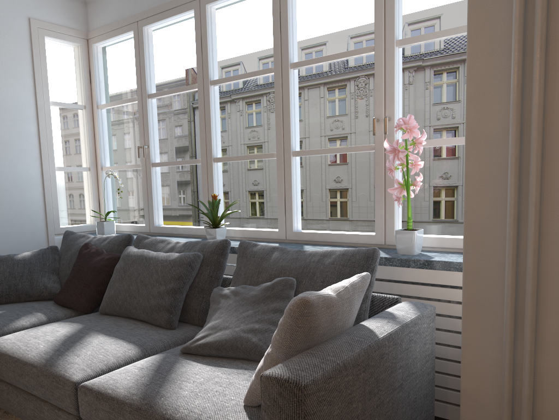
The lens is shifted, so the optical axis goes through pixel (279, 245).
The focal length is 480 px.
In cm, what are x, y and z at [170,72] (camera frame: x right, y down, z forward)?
(-635, -1012, 2815)

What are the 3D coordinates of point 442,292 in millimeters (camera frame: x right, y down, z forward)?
(752, 211, 2222)

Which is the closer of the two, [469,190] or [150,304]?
[469,190]

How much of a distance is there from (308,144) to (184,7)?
59883 millimetres

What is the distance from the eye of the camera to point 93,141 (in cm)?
426

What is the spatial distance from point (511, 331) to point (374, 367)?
0.43 meters

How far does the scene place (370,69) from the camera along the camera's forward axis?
56980 millimetres

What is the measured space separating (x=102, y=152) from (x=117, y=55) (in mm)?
9960

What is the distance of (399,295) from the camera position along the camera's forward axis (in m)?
2.47

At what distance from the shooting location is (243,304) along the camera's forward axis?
7.34 feet

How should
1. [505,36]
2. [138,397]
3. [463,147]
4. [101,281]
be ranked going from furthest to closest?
[463,147]
[101,281]
[138,397]
[505,36]

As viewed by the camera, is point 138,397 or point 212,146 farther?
point 212,146

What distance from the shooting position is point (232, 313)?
2204mm

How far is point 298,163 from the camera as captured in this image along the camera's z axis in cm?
3555

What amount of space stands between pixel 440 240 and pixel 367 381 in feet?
4.01

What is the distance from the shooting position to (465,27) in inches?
92.2

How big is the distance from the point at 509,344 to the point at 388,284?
957 millimetres

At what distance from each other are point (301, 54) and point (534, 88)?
209 feet

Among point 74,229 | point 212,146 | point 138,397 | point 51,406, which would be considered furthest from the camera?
point 74,229

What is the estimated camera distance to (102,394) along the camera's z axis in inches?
72.7

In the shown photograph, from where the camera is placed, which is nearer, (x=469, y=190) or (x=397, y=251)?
(x=469, y=190)

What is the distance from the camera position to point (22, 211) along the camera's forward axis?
3804 mm

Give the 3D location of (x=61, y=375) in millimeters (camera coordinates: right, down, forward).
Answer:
(-919, 545, 2035)
